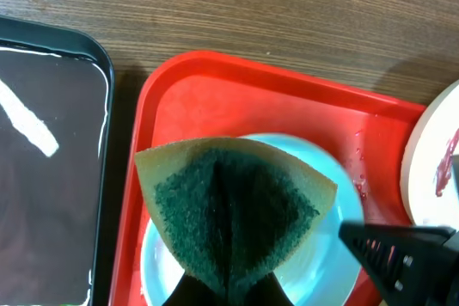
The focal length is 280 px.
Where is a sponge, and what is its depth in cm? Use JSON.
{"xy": [239, 200], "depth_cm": 7.4}
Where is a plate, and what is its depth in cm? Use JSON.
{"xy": [317, 275], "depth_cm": 25.4}
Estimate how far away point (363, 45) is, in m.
0.245
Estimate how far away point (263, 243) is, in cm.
6.8
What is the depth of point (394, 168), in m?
0.264
